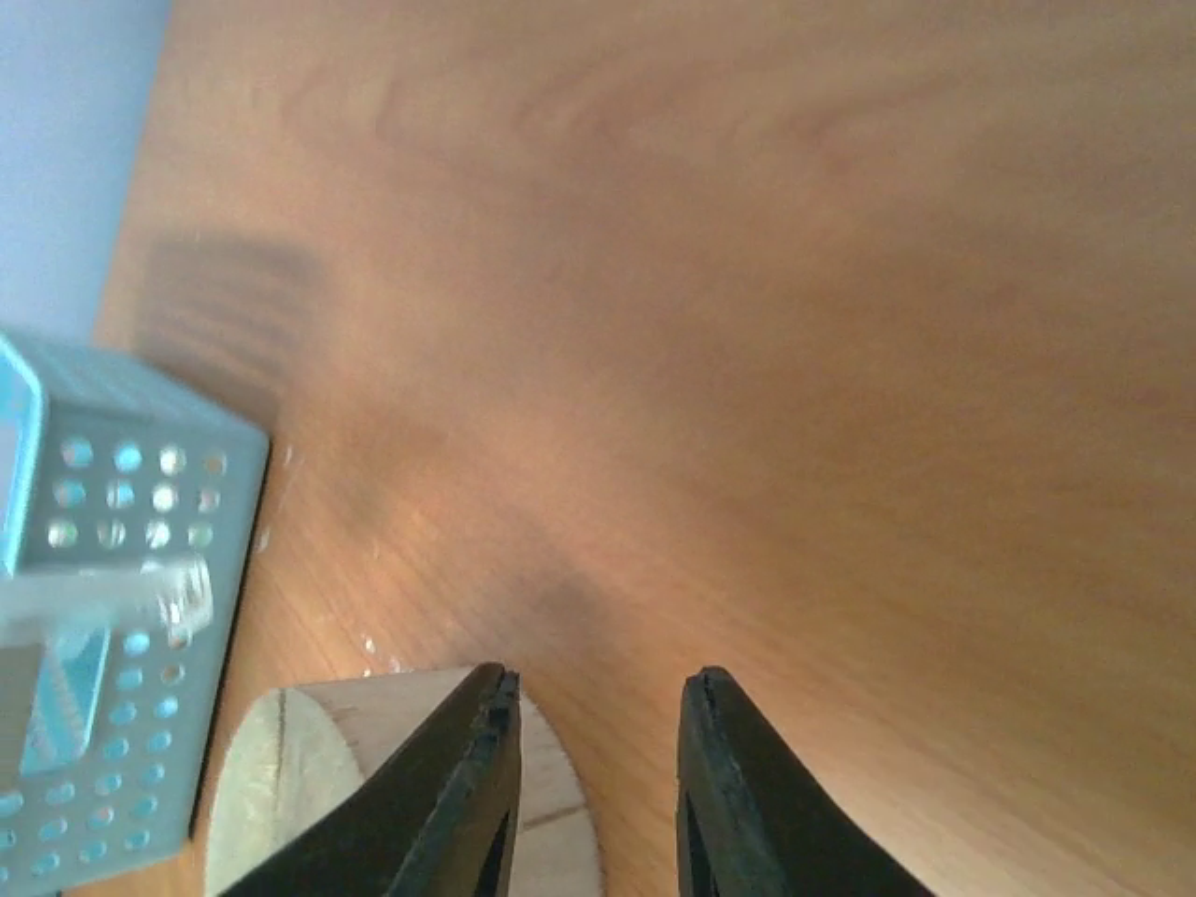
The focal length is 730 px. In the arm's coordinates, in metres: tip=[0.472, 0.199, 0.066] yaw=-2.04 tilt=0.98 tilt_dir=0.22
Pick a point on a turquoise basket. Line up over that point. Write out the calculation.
Turquoise basket: pixel (126, 471)
Where the gripper would land: (807, 666)
Gap right in the image ≈ -0.236 m
Gap up in the image ≈ 0.060 m
Image right, in the arm's axes = (cos(yaw), sin(yaw)) = (cos(-2.04), sin(-2.04)) = (-0.452, -0.892)
Image up, in the arm's axes = (-sin(yaw), cos(yaw)) = (0.892, -0.452)
Move = gap right * image right + gap up * image up = -0.236 * (-0.452, -0.892) + 0.060 * (0.892, -0.452) = (0.160, 0.183) m
Goal = tip + move = (0.472, 0.199) + (0.160, 0.183) = (0.632, 0.382) m
Length of the move = sqrt(0.160^2 + 0.183^2) = 0.243 m
Lined up already (within 0.02 m)? 0.243 >= 0.02, so no
